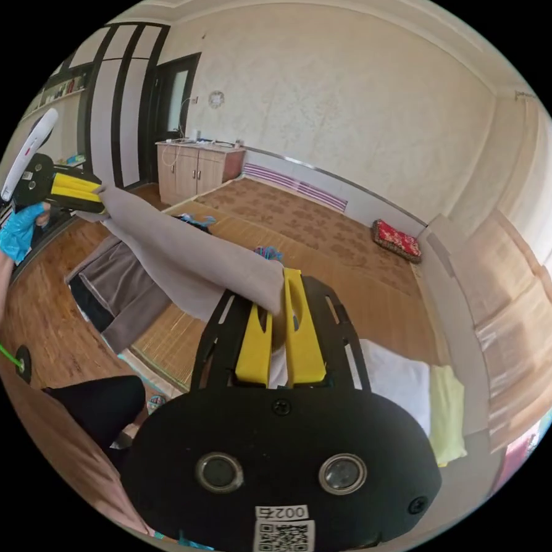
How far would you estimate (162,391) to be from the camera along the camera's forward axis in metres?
0.66

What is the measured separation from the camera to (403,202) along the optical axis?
2.59m

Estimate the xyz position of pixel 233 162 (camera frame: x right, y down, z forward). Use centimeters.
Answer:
(-83.9, -219.6, 287.9)

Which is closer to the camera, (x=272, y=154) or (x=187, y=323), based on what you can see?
(x=187, y=323)

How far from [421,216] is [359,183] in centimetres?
145.1

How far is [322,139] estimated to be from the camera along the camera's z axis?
2.47m

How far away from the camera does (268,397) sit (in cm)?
4.8

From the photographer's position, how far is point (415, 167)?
6.875 ft

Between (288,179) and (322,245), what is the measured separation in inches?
74.67

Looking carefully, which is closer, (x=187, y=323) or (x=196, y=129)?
(x=187, y=323)

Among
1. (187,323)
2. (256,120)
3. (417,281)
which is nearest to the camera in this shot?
(187,323)

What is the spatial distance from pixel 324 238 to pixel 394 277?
1.12 meters

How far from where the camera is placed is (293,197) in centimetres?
302.7

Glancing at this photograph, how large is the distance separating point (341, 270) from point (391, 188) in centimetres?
225.6

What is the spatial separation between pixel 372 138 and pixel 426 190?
140.4 cm

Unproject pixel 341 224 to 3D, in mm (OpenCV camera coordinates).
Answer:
(1122, -880, 2735)

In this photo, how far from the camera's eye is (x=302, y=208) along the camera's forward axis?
108.67 inches

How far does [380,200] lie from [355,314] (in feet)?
8.58

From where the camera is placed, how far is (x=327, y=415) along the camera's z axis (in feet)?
0.14

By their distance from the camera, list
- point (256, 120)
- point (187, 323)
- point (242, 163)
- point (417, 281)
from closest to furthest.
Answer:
point (187, 323) → point (417, 281) → point (256, 120) → point (242, 163)

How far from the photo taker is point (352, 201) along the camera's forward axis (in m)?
3.02

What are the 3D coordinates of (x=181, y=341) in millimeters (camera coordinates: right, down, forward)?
(-554, 382, 879)
